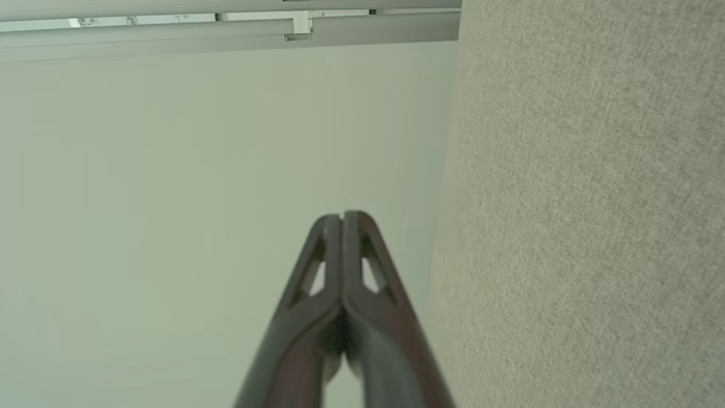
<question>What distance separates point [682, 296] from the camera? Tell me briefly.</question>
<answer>Depth: 0.186 m.</answer>
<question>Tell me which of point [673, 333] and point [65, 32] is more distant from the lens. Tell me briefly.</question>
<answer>Point [65, 32] is further away.</answer>
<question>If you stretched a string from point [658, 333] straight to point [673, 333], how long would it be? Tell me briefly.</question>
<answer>They're about 0.008 m apart.</answer>
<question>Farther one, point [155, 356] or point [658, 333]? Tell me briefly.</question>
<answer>Probably point [155, 356].</answer>
